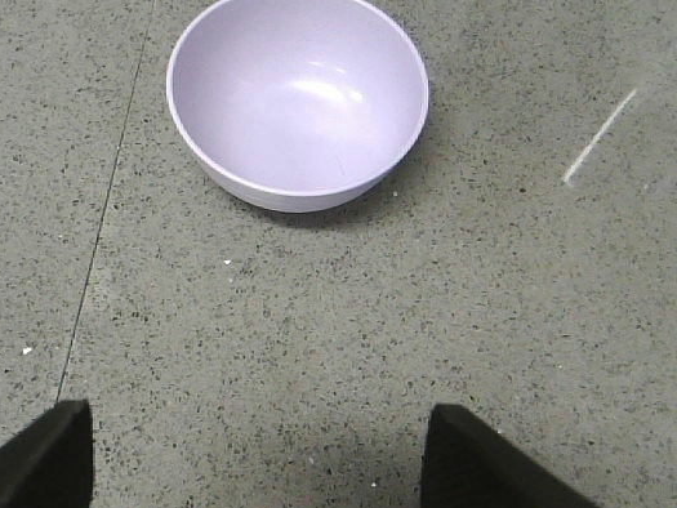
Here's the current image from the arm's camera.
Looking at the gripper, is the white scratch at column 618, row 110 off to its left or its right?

right

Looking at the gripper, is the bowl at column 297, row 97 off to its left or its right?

right

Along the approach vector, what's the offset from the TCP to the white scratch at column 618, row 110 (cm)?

31.0 cm

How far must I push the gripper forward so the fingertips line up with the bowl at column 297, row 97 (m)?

0.292 m

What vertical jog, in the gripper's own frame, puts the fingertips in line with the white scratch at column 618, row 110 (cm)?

up 3.1 cm

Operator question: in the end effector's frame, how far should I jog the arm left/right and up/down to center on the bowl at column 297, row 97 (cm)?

right 2.3 cm / up 4.1 cm

